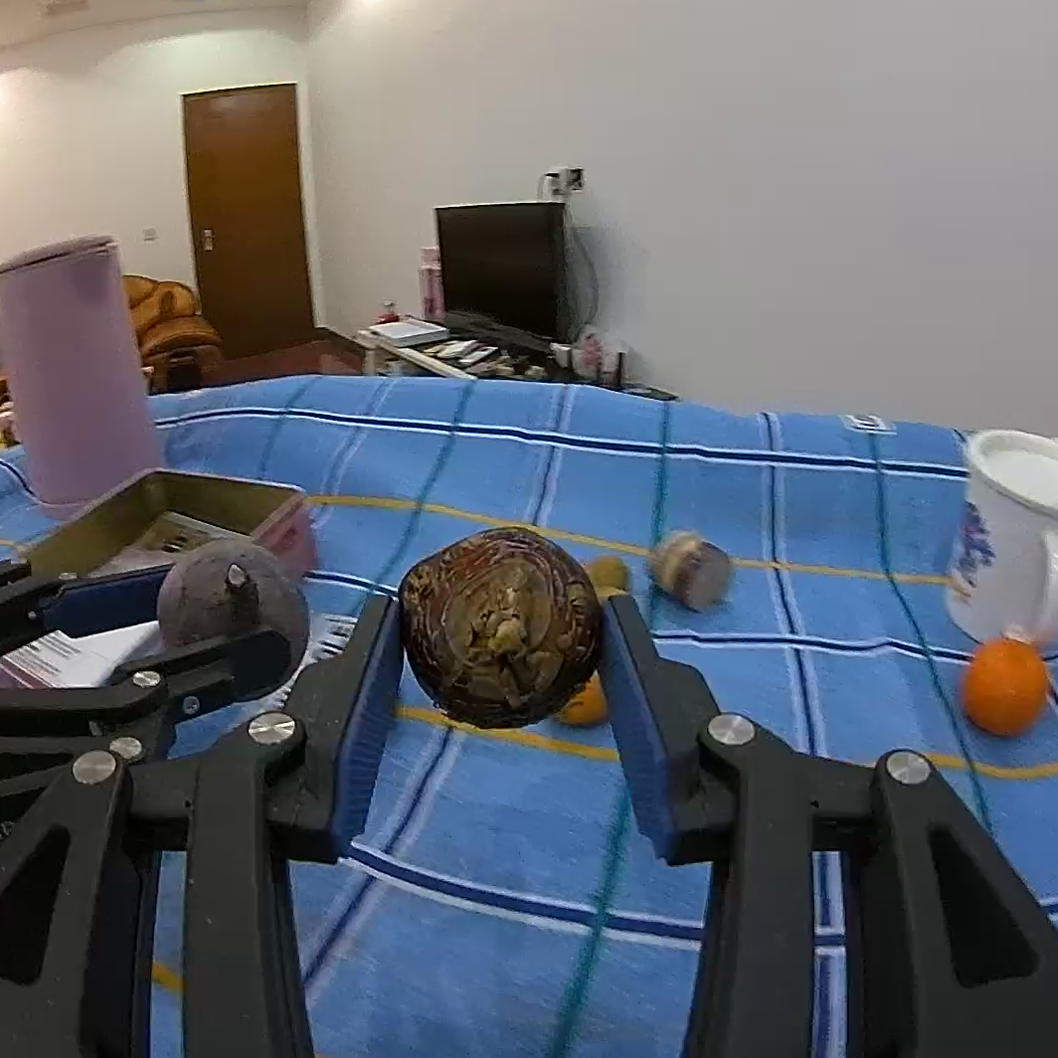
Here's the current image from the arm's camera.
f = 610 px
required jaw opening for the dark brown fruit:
3.8 centimetres.
